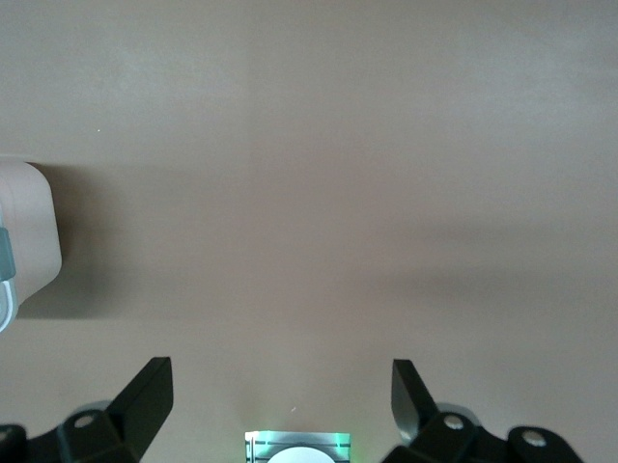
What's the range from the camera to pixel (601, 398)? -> 26.1 inches
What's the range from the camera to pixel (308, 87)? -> 20.9 inches
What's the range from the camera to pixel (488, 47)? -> 20.3 inches
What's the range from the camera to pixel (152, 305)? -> 24.5 inches
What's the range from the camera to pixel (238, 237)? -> 23.3 inches
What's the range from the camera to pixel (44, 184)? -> 21.6 inches
